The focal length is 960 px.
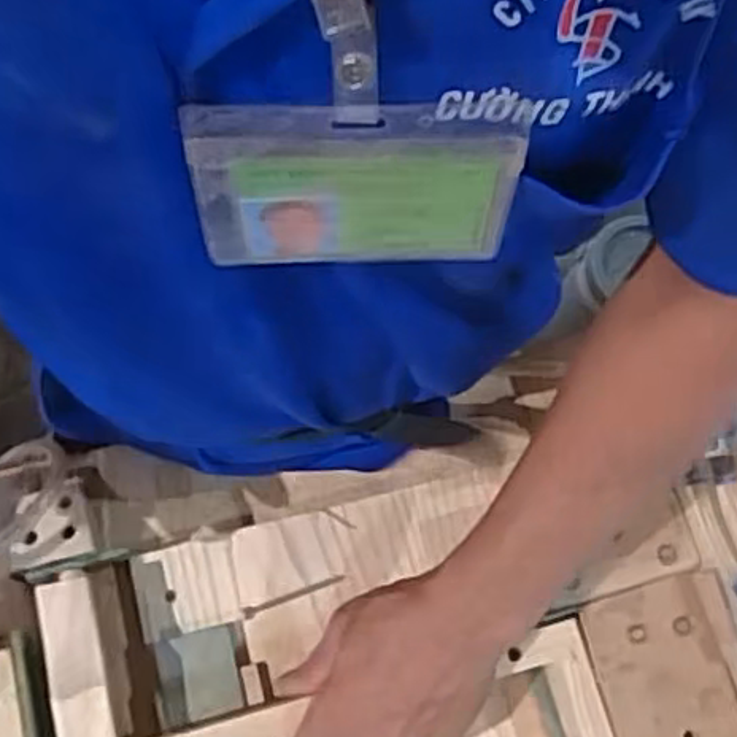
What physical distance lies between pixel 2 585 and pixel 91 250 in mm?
358

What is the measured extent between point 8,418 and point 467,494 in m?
1.03

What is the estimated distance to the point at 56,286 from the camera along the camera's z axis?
0.37 metres

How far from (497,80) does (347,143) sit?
0.156 ft

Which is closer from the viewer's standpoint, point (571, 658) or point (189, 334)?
point (189, 334)

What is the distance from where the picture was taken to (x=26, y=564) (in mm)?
583

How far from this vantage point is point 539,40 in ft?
0.87

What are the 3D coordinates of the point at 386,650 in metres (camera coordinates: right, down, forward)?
(0.010, 0.149, 0.513)

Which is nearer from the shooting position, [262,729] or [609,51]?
[609,51]

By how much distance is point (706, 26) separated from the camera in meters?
0.28

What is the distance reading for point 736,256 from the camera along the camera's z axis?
1.256ft

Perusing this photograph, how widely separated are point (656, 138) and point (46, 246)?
0.22 metres

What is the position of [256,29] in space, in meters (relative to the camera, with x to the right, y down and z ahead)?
(-0.029, -0.087, 0.244)

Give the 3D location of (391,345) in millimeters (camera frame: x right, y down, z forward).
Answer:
(11, -11, 453)

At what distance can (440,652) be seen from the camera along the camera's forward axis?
507 mm

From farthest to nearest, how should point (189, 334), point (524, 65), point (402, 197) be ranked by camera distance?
point (189, 334)
point (402, 197)
point (524, 65)

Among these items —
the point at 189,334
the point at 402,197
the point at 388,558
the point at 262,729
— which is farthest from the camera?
the point at 388,558

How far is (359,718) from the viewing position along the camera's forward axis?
1.711ft

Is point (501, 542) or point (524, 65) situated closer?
point (524, 65)

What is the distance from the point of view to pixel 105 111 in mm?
279

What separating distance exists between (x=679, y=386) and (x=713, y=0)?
8.46 inches

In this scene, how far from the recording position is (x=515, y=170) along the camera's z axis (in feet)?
0.98

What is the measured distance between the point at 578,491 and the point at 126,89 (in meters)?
0.30
